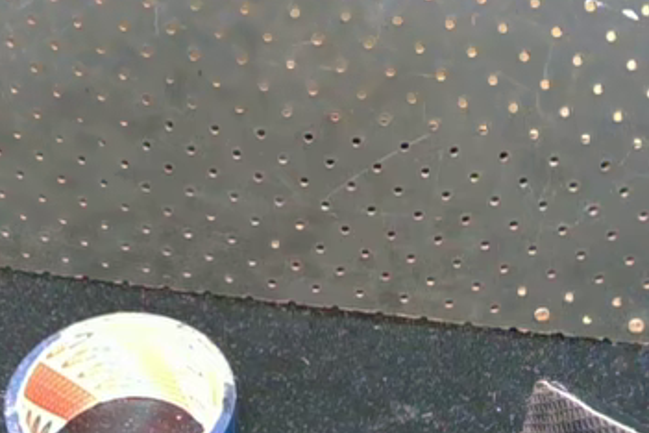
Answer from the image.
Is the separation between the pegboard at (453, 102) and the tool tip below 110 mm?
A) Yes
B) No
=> B
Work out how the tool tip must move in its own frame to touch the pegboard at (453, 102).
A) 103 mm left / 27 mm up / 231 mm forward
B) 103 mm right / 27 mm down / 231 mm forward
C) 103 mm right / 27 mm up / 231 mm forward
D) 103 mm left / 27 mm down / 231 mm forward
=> B
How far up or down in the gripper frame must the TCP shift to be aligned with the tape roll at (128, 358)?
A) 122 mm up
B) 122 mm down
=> B
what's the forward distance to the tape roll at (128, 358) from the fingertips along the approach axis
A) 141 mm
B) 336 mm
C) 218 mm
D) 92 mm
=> A
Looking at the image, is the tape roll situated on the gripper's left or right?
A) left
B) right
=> A
